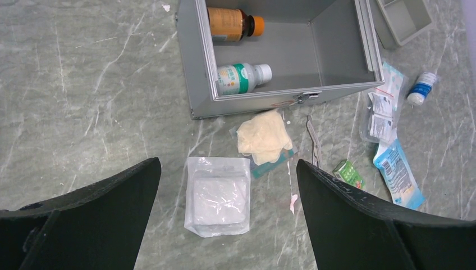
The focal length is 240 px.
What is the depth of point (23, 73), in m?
0.28
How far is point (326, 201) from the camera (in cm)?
10.2
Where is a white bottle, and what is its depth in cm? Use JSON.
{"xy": [240, 76], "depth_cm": 33.2}
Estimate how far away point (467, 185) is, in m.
0.58
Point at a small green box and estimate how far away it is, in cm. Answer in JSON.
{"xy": [346, 174], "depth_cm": 42.2}
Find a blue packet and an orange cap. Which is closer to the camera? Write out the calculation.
Blue packet: pixel (390, 162), depth ≈ 46.8 cm
Orange cap: pixel (258, 19), depth ≈ 36.1 cm
Compare the depths: 36.1 < 46.8
Closer: orange cap
